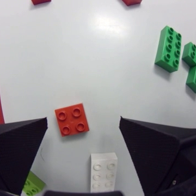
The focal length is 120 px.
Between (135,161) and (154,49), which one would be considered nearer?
(135,161)

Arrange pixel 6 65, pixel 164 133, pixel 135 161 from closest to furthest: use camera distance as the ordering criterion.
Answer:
pixel 164 133 → pixel 135 161 → pixel 6 65

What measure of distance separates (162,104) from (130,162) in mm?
92

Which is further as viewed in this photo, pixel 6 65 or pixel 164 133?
pixel 6 65

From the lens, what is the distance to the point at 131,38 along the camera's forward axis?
154 millimetres

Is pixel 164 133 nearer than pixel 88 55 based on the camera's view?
Yes

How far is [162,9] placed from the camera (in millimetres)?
162

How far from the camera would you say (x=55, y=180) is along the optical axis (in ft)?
0.474

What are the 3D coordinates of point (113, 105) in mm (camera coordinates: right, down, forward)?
(19, 10, 152)

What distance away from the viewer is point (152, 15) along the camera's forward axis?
15.9cm

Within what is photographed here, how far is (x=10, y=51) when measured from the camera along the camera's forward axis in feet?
0.454

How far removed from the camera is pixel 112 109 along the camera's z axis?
5.96 inches

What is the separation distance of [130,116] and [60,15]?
17.2 centimetres

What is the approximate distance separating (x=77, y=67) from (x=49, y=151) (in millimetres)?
116

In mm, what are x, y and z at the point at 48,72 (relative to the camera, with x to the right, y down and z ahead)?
(-62, -32, 144)

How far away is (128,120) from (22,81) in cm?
13.8

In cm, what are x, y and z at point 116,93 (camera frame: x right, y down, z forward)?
(2.3, -0.5, 15.2)

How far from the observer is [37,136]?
9.0 centimetres

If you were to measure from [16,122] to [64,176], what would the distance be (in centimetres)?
12.0

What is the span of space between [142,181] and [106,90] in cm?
10.9

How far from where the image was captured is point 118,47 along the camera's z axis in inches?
6.01

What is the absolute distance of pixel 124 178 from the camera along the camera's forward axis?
0.504 feet

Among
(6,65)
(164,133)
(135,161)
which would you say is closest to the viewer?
(164,133)
